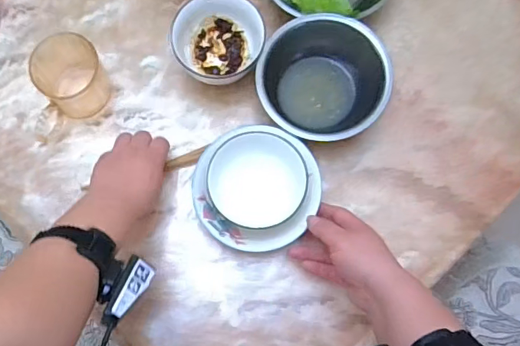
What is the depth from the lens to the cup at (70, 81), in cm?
57.3
